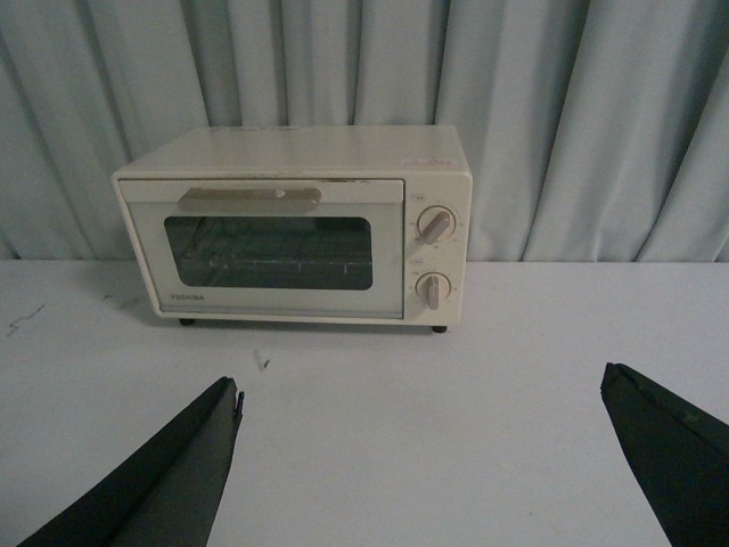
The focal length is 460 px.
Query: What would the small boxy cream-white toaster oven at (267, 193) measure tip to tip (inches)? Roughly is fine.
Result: 13 in
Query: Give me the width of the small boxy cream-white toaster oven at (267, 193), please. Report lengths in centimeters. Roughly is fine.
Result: 22 cm
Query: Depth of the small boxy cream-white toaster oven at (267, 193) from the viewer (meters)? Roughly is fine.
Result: 0.39 m
